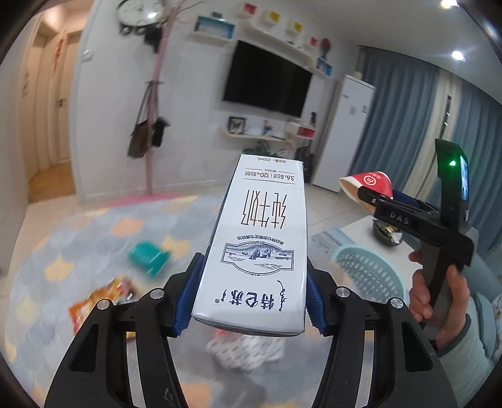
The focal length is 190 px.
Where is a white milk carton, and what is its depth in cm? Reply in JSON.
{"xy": [260, 238], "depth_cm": 10.6}
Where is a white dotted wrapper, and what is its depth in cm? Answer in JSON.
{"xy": [245, 348], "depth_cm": 17.4}
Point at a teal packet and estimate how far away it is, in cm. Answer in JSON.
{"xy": [149, 257], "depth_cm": 21.9}
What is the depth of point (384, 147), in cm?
217.0
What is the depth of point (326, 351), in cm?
17.9
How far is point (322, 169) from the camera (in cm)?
256.6
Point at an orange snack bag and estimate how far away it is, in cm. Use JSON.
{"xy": [104, 292], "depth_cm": 16.6}
